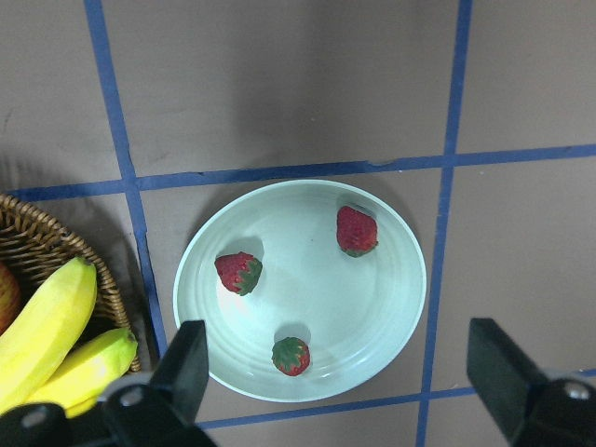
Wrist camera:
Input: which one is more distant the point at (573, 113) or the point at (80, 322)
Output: point at (573, 113)
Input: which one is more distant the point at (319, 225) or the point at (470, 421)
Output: point at (470, 421)
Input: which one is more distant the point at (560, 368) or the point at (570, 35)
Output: point at (560, 368)
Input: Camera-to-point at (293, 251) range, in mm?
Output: 347
